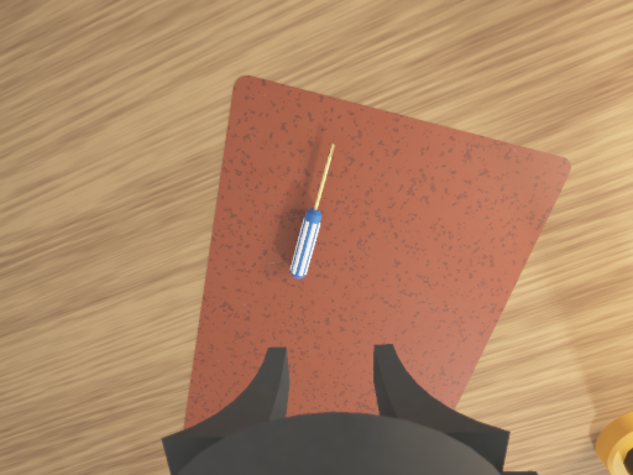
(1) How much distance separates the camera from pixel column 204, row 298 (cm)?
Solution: Around 32.7 centimeters.
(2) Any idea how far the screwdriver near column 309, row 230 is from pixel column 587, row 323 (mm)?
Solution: approx 287 millimeters
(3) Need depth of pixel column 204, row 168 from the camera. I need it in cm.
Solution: Roughly 28.6 centimeters.
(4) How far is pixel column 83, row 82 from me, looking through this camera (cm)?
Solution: It's 26.4 centimeters away.
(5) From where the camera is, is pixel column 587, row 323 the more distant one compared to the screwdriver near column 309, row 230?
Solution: yes
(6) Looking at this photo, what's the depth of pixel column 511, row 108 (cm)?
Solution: Roughly 27.0 centimeters from the viewpoint.
